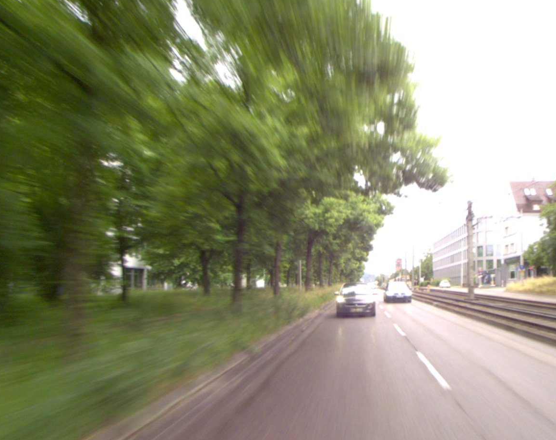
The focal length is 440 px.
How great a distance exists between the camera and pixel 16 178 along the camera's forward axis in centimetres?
468

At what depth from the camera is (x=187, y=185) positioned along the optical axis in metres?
14.2

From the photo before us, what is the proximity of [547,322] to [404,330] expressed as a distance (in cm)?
553

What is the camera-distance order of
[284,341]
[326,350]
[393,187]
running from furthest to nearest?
[393,187], [284,341], [326,350]

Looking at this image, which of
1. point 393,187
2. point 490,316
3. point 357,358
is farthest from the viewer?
point 490,316

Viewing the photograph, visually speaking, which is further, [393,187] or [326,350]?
[393,187]

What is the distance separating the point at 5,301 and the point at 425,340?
10.2 m

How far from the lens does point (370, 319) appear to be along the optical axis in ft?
57.5

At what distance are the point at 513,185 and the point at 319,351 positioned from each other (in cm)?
6934

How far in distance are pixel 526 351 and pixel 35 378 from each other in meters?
9.08

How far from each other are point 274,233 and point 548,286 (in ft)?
125

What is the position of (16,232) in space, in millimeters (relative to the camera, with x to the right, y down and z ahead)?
(-6464, 445, 12749)

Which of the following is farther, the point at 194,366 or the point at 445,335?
the point at 445,335

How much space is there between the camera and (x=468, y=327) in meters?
13.6

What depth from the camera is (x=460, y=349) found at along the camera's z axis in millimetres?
9310

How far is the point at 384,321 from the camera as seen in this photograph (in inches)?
640

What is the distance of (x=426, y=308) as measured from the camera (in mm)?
23401

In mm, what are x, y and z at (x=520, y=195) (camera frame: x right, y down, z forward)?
(39177, -4208, 65553)

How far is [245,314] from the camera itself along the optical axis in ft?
39.5

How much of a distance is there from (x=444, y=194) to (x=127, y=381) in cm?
1020

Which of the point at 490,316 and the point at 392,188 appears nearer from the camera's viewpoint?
the point at 392,188

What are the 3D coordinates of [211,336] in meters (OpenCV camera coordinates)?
(-1.30, 2.41, 9.17)

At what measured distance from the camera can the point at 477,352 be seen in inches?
351
